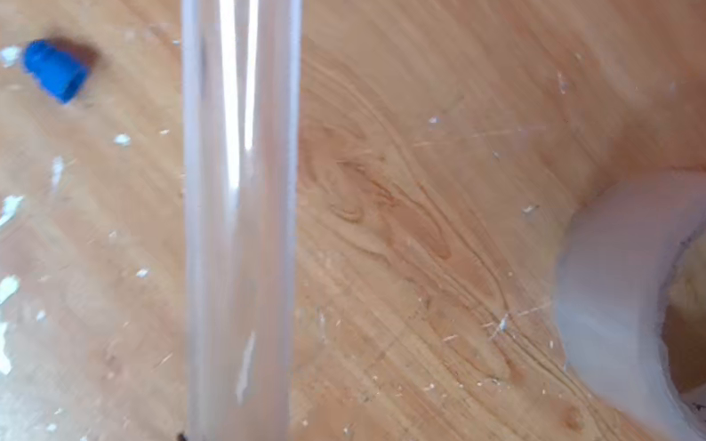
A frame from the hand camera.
<question>closest to cam between the surface at (49, 120) and the surface at (541, 238)?</question>
<answer>the surface at (49, 120)</answer>
<question>What is the true 3D distance from the surface at (533, 261) to the surface at (578, 169) (millimeters)? Roughly is fine.</question>
<answer>~39 mm</answer>
<question>Estimate the distance that separates the surface at (586, 309) and the surface at (541, 238). I need it in millimeters. Roughly is fine.</question>
<answer>~29 mm</answer>
<question>Please determine whether the surface at (586, 309) is closer to the camera than the surface at (138, 112).</question>
<answer>no</answer>
